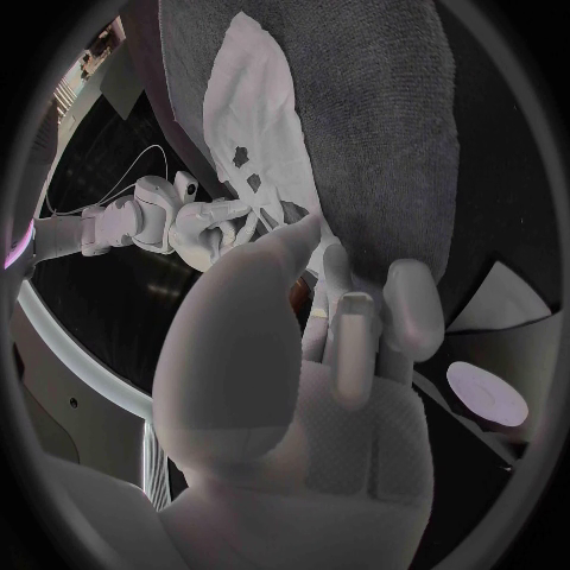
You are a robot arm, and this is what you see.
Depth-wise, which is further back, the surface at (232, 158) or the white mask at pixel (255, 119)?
surface at (232, 158)
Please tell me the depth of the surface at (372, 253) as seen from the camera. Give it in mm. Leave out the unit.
105
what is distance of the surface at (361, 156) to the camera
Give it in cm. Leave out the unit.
6
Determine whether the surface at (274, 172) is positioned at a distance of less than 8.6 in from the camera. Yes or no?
Yes
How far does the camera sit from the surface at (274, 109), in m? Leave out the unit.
0.07
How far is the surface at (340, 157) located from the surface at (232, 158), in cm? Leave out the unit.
14
